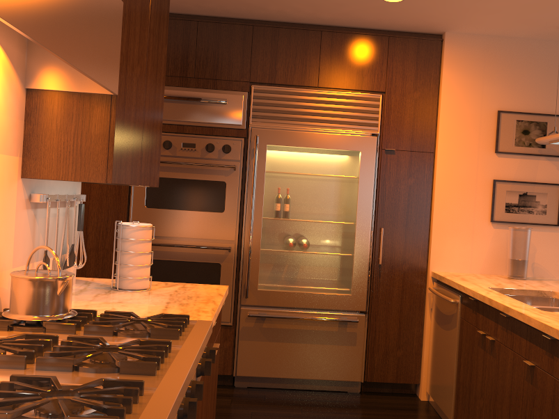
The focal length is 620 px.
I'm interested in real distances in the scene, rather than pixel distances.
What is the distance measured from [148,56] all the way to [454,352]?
246cm

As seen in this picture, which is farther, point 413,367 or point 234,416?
point 413,367

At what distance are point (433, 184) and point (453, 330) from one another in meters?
1.09

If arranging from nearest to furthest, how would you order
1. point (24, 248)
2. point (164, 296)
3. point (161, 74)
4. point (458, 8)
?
point (24, 248)
point (164, 296)
point (161, 74)
point (458, 8)

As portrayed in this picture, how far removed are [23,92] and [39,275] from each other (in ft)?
2.09

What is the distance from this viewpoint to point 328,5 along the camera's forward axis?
12.7 feet

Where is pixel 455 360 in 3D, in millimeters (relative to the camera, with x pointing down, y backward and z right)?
(907, -3680, 1060)

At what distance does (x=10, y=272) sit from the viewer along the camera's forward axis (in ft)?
6.93

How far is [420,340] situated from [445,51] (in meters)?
2.04

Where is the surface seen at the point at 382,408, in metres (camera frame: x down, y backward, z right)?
(1.33, -4.09, 0.69)

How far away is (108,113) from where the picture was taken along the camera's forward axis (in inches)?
84.3

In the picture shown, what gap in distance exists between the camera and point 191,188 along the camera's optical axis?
4.29 meters

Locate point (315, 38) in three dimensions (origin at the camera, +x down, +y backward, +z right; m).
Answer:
(-1.19, -4.29, 0.25)

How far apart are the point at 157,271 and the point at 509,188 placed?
252 centimetres

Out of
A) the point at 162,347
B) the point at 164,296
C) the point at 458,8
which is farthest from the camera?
the point at 458,8

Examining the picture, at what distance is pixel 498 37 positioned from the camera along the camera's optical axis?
4.26 meters

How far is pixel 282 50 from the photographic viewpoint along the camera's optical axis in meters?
4.29

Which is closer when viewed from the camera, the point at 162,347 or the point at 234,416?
the point at 162,347

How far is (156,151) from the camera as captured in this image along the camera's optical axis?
2911 millimetres

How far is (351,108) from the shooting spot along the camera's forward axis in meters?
4.30

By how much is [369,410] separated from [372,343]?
0.48 m

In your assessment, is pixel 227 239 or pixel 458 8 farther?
pixel 227 239

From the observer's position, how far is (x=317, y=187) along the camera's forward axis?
4.31 meters
